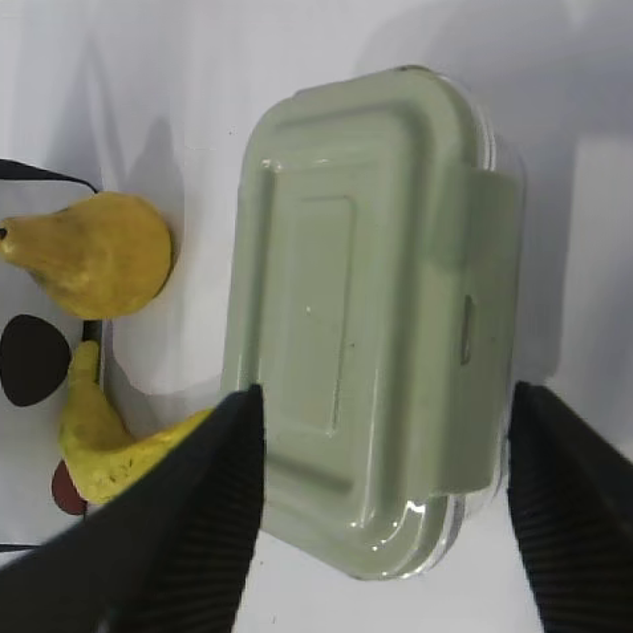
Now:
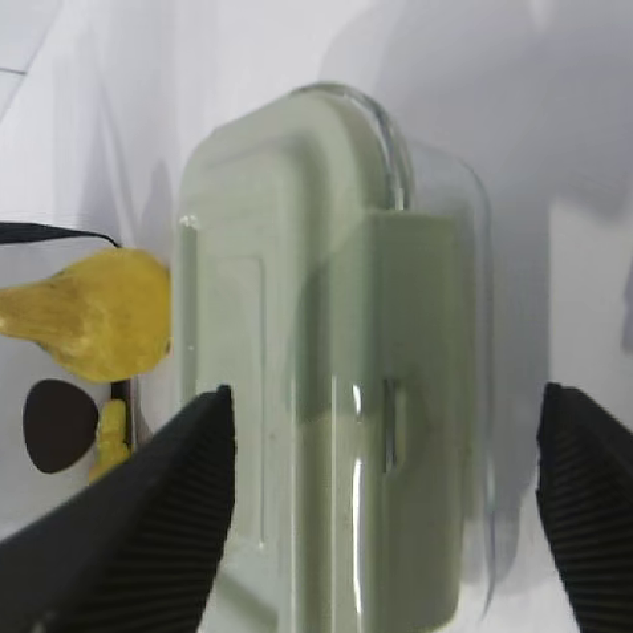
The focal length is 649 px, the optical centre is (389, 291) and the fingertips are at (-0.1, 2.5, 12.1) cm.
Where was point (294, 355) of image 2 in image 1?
[388, 278]
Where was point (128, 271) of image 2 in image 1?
[133, 215]
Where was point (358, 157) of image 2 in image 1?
[461, 125]
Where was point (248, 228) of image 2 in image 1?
[344, 174]
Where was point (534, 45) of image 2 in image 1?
[570, 48]
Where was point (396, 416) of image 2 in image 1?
[473, 323]
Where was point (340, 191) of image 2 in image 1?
[443, 151]
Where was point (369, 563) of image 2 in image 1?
[442, 432]
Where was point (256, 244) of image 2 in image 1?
[349, 188]
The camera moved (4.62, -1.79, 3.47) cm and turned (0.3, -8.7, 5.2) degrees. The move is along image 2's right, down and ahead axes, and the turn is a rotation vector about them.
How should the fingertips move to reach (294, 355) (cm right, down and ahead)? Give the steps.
Same point in image 1: (388, 278)
Lens distortion: small
Without the rotation = (388, 278) rotated by (-0.3, 8.7, -5.2) degrees = (486, 277)
Shift in x = 486 - 294 = 192 px
Pixels from centre = 486 - 389 = 97 px
Depth = (focal length × move right - pixels from centre × move ahead) / shift = (649 × 4.62 - 97 × 3.47) / 192 = (2998.38 - 336.59) / 192 = 2661.79 / 192 = 13.9 cm
Right of the camera = (x - centre x) × depth / focal length = (294 - 389) × 13.9 / 649 = -2.0 cm
Down from the camera = (y - centre y) × depth / focal length = (355 - 291) × 13.9 / 649 = 1.4 cm
From the fingertips = (right, down, depth) - fingertips = (-2.0, 1.4, 13.9) - (-0.1, 2.5, 12.1) = (-1.9, -1.1, 1.8) cm
Between the fingers? no
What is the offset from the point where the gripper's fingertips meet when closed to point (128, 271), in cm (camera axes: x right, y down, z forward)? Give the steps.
Same point in image 1: (133, 215)
Lens distortion: small
Without the rotation = (133, 215) rotated by (-0.3, 8.7, -5.2) degrees = (236, 240)
Shift in x = 236 - 128 = 108 px
Pixels from centre = 236 - 389 = -153 px
Depth = (focal length × move right - pixels from centre × move ahead) / shift = (649 × 4.62 - (-153) × 3.47) / 108 = (2998.38 - (-530.91)) / 108 = 3529.29 / 108 = 32.7 cm
Right of the camera = (x - centre x) × depth / focal length = (128 - 389) × 32.7 / 649 = -13.2 cm
Down from the camera = (y - centre y) × depth / focal length = (271 - 291) × 32.7 / 649 = -1.0 cm
From the fingertips = (right, down, depth) - fingertips = (-13.2, -1.0, 32.7) - (-0.1, 2.5, 12.1) = (-13.1, -3.5, 20.6) cm
Between the fingers? no
